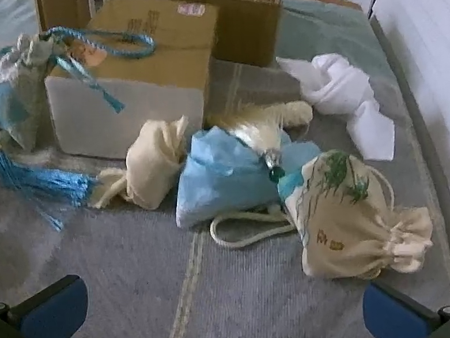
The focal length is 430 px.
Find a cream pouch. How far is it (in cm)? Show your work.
Position in the image: (152, 162)
Opposite edges: (135, 204), (147, 120)
Apparent size = √((147 − 135)² + (204 − 120)²) = 85 px
Actual size ≈ 4.7 cm
Depth = focal length × actual size / apparent size = 430 × 4.7 / 85 = 23.8 cm
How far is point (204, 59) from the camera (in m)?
0.26
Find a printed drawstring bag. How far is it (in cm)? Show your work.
Position in the image: (348, 226)
Opposite edges: (358, 278), (359, 159)
Apparent size = √((359 − 358)² + (278 − 159)²) = 119 px
Actual size ≈ 6.1 cm
Depth = focal length × actual size / apparent size = 430 × 6.1 / 119 = 22.0 cm
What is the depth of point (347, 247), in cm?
20.8
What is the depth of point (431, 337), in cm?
7.5
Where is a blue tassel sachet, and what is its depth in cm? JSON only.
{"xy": [17, 102], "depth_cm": 24.7}
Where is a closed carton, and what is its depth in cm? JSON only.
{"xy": [132, 82], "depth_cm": 23.1}
